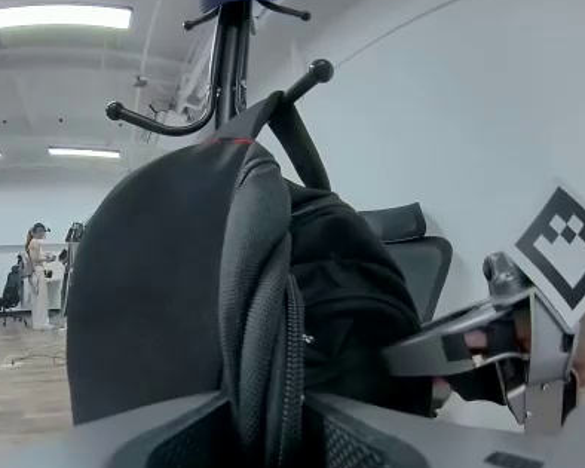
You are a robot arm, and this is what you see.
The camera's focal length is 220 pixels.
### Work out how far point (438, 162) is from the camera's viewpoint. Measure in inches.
34.7 in

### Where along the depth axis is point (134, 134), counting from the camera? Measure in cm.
301.3 cm

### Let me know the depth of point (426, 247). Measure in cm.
79.7 cm

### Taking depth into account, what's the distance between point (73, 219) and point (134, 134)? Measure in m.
2.067 m

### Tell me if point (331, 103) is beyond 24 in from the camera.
Yes

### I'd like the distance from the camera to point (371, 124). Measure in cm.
114.2 cm

